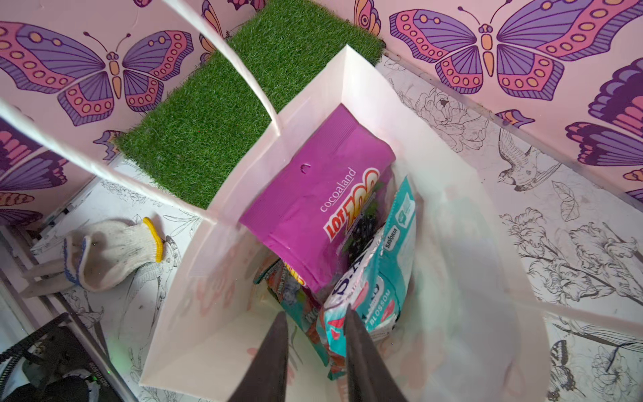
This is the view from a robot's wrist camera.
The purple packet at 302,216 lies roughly 76 millimetres from the fingertips.
